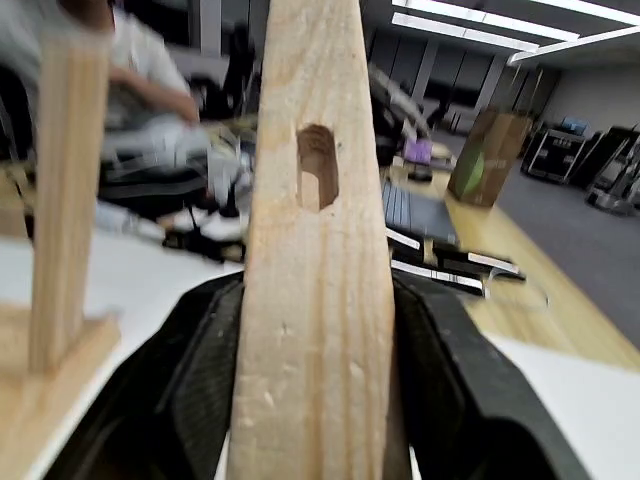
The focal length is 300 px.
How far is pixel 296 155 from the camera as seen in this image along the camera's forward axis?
91 mm

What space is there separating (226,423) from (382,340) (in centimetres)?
3.9

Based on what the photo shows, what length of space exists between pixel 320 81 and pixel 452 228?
1.839ft

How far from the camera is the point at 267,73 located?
104 mm

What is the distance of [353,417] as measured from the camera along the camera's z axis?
0.065 m

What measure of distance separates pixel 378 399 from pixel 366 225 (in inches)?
1.69

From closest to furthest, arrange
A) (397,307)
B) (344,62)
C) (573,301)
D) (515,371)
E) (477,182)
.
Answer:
(515,371)
(397,307)
(344,62)
(573,301)
(477,182)

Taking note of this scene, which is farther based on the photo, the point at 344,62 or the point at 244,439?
the point at 344,62

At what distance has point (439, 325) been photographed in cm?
6.0

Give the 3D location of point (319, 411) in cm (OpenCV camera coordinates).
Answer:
(0.0, 3.3, 6.5)

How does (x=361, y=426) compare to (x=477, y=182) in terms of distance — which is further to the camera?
(x=477, y=182)

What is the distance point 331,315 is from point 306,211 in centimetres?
3.0

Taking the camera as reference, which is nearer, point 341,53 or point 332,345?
point 332,345

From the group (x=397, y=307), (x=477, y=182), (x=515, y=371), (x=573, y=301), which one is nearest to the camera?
(x=515, y=371)

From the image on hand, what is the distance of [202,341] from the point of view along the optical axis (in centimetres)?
5.7

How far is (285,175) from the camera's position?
0.088 metres

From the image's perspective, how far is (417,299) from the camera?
0.067 metres

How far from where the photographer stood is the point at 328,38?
108 millimetres

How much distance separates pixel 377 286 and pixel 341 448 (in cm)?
3.6

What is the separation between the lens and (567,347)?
364 mm

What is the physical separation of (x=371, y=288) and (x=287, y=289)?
2.1cm

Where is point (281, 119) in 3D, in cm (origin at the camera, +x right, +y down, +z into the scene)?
(-1.2, -4.4, 9.6)

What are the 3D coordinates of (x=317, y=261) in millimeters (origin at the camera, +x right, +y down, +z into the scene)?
(0, 1, 79)
